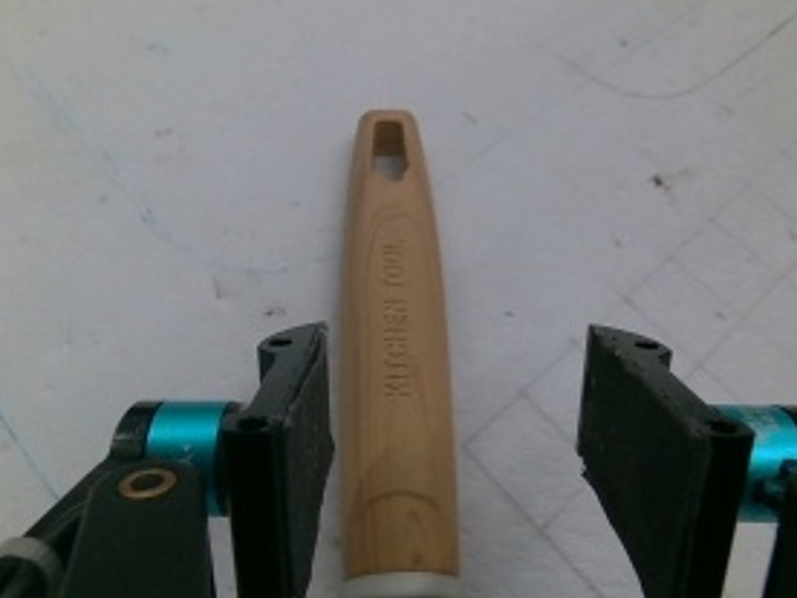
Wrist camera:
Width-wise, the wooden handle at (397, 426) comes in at 0.022 m.
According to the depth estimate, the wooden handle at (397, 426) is 0.120 m from the camera.
